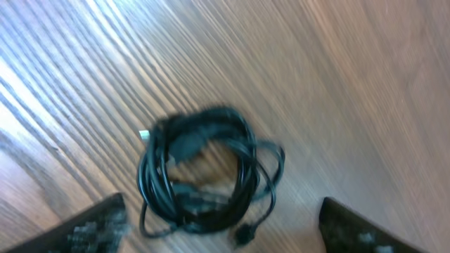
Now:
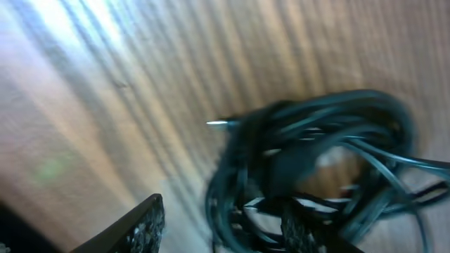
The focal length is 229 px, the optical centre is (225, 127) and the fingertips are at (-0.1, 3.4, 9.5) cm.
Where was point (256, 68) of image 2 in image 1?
[141, 117]
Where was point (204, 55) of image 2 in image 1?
[108, 117]
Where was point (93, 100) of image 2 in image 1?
[32, 165]
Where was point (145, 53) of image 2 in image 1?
[69, 125]
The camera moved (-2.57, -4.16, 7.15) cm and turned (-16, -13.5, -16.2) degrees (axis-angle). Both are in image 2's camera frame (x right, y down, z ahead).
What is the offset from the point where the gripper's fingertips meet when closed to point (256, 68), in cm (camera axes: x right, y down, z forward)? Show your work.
Same point in image 1: (141, 117)
Lens distortion: small
Corrected for the turn = (141, 117) rotated by (16, 13.5, 16.2) degrees = (210, 37)
Shift in x = 210 − 256 = -46 px
Pixels from centre = 210 − 225 = -15 px
Depth = (focal length × move right − pixels from centre × move ahead) / shift = (229 × (-2.57) − (-15) × 7.15) / (-46) = (-588.53 − (-107.25)) / (-46) = -481.28 / (-46) = 10.5 cm
Right of the camera = (x − centre x) × depth / focal length = (256 − 225) × 10.5 / 229 = 1.4 cm
Down from the camera = (y − centre y) × depth / focal length = (68 − 127) × 10.5 / 229 = -2.7 cm
From the fingertips = (right, down, depth) − fingertips = (1.4, -2.7, 10.5) − (-0.1, 3.4, 9.5) = (1.5, -6.1, 1.0) cm
Between the fingers? no
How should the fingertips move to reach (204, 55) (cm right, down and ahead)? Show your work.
Same point in image 1: (108, 117)
Lens distortion: small
Corrected for the turn = (108, 117) rotated by (16, 13.5, 16.2) degrees = (180, 30)
Shift in y = 30 − 55 = -25 px
Pixels from centre = 30 − 127 = -97 px
Depth = (focal length × move down − pixels from centre × move ahead) / shift = (229 × (-4.16) − (-97) × 7.15) / (-25) = (-952.64 − (-693.55)) / (-25) = -259.09 / (-25) = 10.4 cm
Right of the camera = (x − centre x) × depth / focal length = (204 − 225) × 10.4 / 229 = -1.0 cm
Down from the camera = (y − centre y) × depth / focal length = (55 − 127) × 10.4 / 229 = -3.3 cm
From the fingertips = (right, down, depth) − fingertips = (-1.0, -3.3, 10.4) − (-0.1, 3.4, 9.5) = (-0.9, -6.7, 0.9) cm
Between the fingers? no
